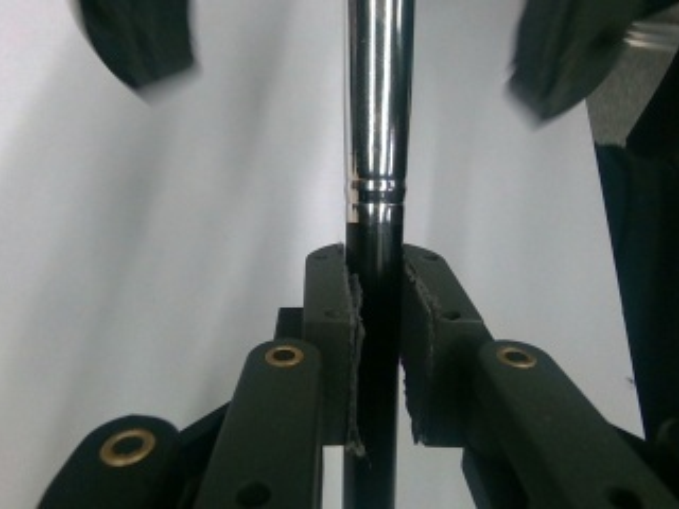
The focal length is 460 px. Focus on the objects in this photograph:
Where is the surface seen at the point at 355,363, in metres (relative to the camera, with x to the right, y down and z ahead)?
(0.003, 0.019, 0.082)

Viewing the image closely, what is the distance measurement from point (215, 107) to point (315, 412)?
0.582ft

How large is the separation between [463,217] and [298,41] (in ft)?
0.39

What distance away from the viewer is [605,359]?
17.0 centimetres

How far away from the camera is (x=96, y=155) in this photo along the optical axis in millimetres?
190

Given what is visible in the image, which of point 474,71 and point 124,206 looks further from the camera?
point 474,71

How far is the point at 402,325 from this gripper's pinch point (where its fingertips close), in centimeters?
2.0

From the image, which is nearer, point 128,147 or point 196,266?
point 196,266

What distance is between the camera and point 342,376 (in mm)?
78

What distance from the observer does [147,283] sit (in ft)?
0.55

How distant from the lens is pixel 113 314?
0.16 m

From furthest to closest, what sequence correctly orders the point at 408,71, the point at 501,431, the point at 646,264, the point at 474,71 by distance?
the point at 646,264
the point at 474,71
the point at 408,71
the point at 501,431

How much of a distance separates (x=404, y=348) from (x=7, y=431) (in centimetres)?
13.4

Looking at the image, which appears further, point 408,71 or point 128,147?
point 128,147

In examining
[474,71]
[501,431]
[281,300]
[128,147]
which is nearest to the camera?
[501,431]

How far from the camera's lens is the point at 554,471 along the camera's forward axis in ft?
0.16

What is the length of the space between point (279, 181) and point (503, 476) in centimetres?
14.9

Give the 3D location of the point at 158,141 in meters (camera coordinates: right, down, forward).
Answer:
(-0.078, -0.049, 0.195)

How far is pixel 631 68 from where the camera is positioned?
1287mm

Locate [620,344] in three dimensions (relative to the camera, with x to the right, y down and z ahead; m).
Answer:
(0.105, 0.034, 0.173)

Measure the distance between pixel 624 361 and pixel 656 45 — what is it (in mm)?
1554

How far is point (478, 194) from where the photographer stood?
0.20 metres

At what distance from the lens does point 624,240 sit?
0.30 m

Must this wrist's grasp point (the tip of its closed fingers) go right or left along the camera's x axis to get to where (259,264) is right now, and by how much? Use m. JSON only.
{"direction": "left", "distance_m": 0.038}

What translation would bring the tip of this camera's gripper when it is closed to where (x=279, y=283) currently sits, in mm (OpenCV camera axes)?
(-30, 3, 58)

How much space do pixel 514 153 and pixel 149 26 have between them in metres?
0.17

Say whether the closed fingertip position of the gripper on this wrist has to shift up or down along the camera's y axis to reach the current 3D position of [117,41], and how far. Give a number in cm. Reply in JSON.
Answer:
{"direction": "up", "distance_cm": 4.0}
